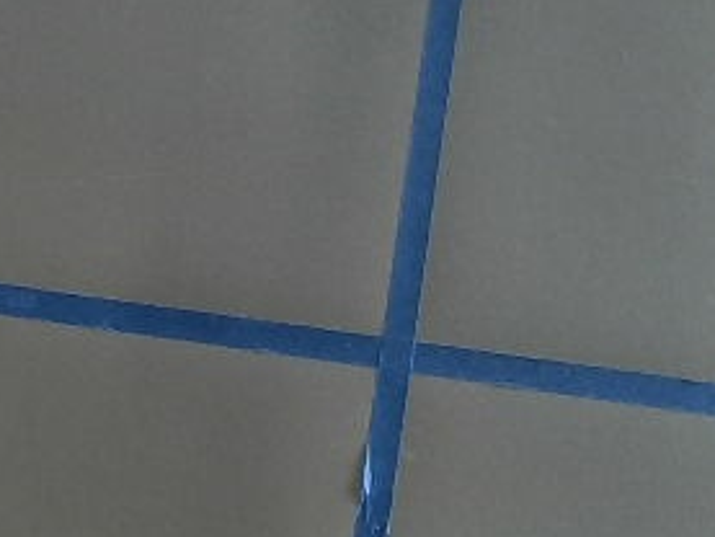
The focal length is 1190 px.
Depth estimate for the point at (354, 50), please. Somewhere near 15.6 inches.
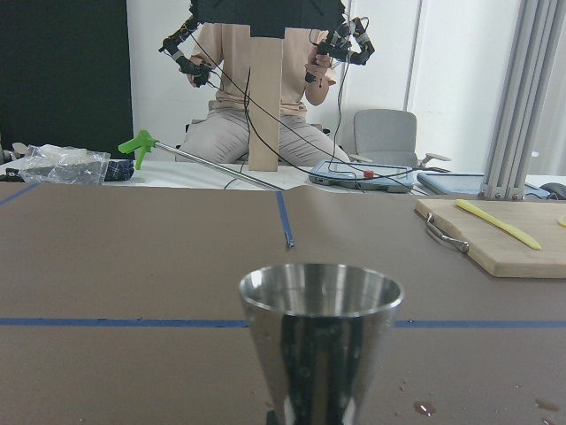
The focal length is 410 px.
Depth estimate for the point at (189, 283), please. Somewhere near 15.6 inches.
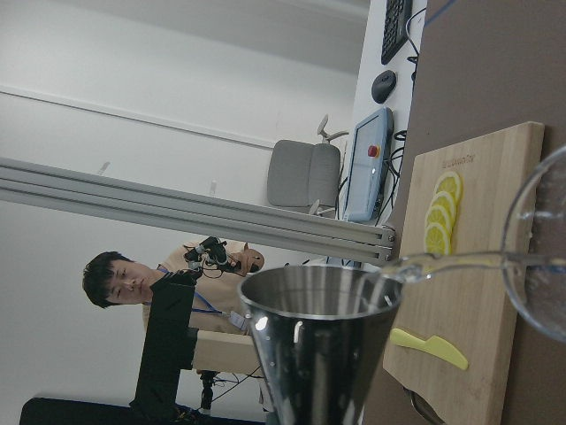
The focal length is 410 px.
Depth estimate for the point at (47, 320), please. Somewhere near 93.9 inches.
